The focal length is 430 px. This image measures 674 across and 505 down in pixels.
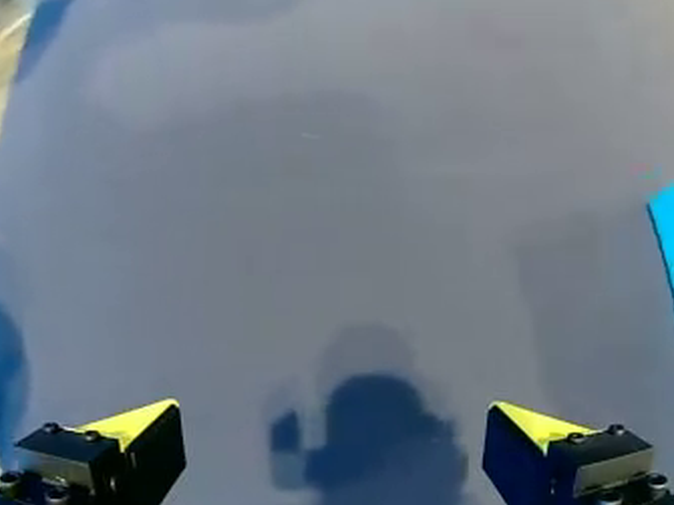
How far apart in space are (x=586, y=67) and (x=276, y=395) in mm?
407

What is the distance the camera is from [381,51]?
350 mm

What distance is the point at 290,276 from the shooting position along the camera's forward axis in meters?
0.307

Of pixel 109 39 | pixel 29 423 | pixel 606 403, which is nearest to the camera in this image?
pixel 606 403

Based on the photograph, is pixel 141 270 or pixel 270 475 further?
pixel 141 270

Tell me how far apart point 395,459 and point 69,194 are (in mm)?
363

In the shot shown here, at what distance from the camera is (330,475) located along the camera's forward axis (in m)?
0.270

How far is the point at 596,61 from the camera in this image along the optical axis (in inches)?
13.24

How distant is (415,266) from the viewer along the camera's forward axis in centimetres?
30.2

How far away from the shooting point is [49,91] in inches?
14.84

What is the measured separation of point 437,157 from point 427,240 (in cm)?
6.8

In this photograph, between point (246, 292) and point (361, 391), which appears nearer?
point (361, 391)

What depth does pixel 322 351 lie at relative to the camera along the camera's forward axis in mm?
292

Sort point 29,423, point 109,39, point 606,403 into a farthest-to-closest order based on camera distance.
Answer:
point 109,39 > point 29,423 > point 606,403

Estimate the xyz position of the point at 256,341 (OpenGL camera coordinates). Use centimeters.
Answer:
(-5.8, -6.4, -29.7)

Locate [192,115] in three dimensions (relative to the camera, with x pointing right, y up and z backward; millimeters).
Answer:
(-129, 122, -348)

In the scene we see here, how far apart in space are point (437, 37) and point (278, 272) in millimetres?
259

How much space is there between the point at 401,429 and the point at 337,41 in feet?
1.088

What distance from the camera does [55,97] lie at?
0.373m

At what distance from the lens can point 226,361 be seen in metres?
0.295

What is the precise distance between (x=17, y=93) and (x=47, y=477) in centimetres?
52.2

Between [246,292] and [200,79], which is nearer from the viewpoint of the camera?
[246,292]

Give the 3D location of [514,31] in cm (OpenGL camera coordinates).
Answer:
(17.4, 21.8, -34.9)
